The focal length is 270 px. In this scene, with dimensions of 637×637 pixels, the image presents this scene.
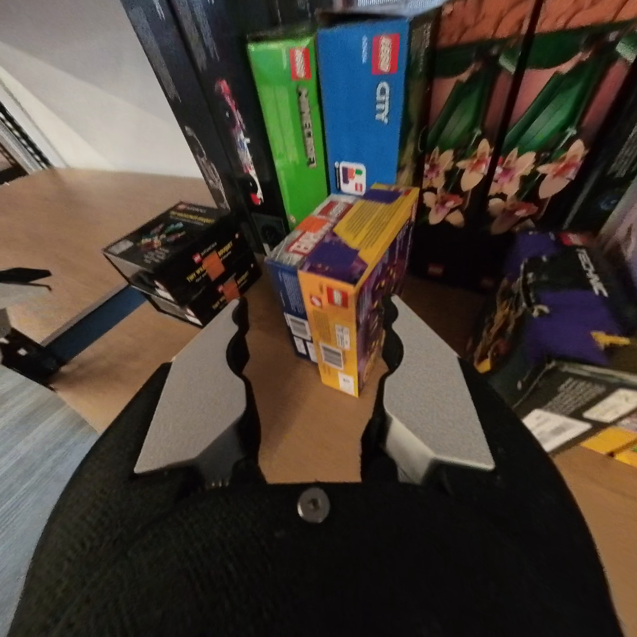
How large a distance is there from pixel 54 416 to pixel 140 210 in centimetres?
103.4

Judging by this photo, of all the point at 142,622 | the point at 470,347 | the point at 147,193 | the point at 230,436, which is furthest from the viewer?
the point at 147,193

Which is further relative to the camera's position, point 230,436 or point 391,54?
point 391,54

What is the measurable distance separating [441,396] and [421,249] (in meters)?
0.311

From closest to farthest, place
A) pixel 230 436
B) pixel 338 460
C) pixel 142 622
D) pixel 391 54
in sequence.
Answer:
pixel 142 622 < pixel 230 436 < pixel 391 54 < pixel 338 460

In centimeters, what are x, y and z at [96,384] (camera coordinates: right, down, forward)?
(-28.8, 8.5, 34.6)

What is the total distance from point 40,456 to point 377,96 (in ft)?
5.038

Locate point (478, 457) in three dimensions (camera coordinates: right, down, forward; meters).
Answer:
(0.037, 0.032, 0.062)

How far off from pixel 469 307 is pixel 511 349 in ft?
0.587

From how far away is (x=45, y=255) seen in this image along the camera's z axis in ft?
2.019

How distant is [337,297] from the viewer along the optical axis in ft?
0.585

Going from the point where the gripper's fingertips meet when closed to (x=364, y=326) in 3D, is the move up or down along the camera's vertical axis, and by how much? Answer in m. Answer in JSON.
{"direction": "down", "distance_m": 0.020}

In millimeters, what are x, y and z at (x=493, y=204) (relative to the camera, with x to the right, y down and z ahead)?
(175, -114, 268)

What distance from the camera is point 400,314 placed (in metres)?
0.114

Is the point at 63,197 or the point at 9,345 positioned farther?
the point at 63,197

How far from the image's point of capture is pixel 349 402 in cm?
27.6

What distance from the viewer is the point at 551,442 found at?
0.549 ft

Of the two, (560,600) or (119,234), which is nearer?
(560,600)

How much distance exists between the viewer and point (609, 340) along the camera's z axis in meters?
0.128

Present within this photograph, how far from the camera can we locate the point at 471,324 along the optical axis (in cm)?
31.7

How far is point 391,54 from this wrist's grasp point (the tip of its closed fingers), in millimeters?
182

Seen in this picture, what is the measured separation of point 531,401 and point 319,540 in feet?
0.512

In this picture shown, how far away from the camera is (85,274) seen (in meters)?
0.533

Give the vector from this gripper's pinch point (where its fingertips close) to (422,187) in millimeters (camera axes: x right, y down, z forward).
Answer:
(116, -131, 142)

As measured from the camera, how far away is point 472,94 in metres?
0.221

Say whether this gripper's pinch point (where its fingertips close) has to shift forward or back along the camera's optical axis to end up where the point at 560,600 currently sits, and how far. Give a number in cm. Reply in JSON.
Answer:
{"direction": "back", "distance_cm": 11.1}

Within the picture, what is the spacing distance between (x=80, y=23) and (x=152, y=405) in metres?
1.077
